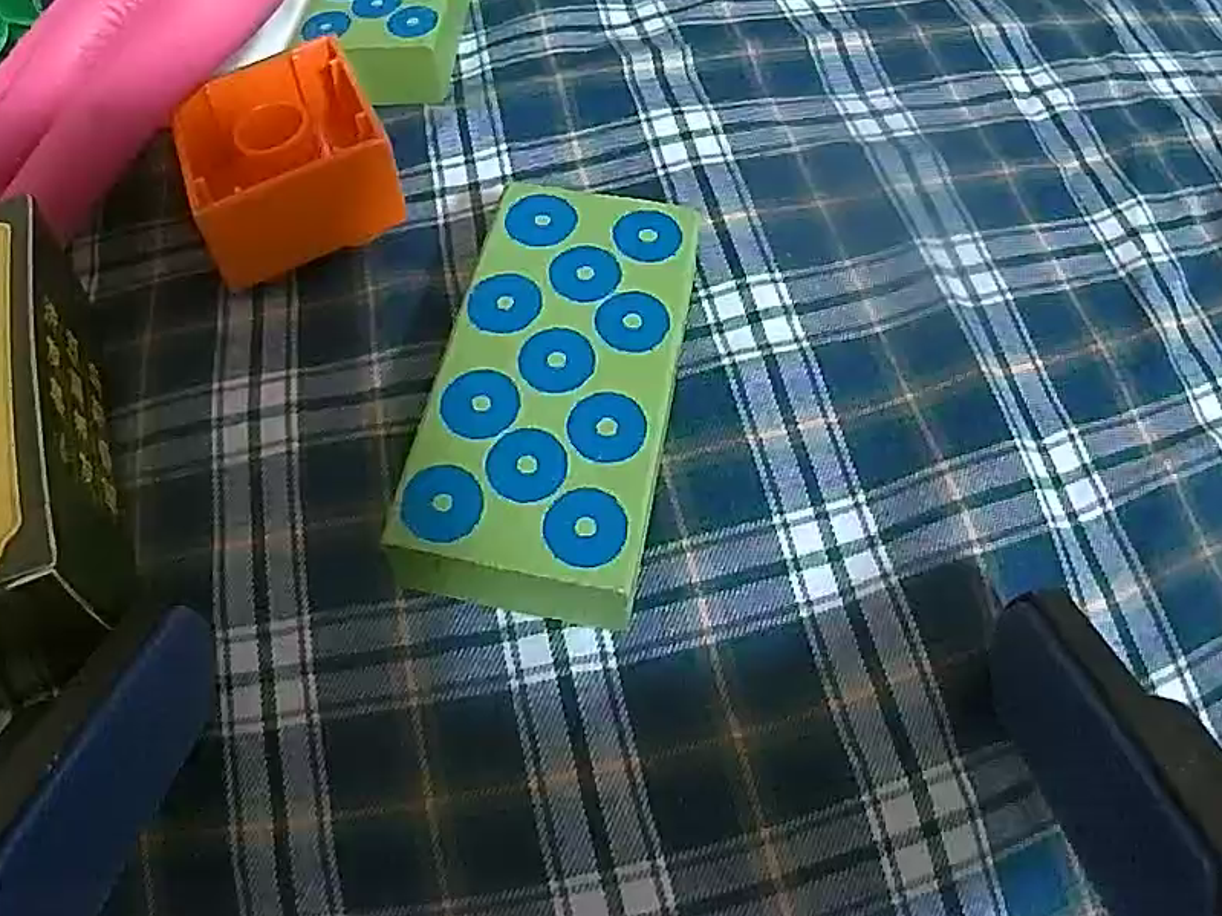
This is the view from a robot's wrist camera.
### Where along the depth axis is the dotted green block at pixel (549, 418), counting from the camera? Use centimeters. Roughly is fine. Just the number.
12

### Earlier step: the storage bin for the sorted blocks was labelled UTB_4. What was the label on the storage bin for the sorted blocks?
UTB_4

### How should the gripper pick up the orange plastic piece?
Close the fingers on two opposite outer walls and lift it gently, keeping clear of the things beside it.

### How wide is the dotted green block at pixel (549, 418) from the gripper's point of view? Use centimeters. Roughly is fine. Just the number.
3

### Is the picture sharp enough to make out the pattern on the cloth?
Yes, the pattern is clear

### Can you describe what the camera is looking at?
A green block with blue ringed dots lies on a dark plaid cloth, between two gripper fingers at the lower edges of the view. Behind it are an orange plastic block, part of another green block and something shiny and pink. A dark box with yellow markings is partly visible at the left.

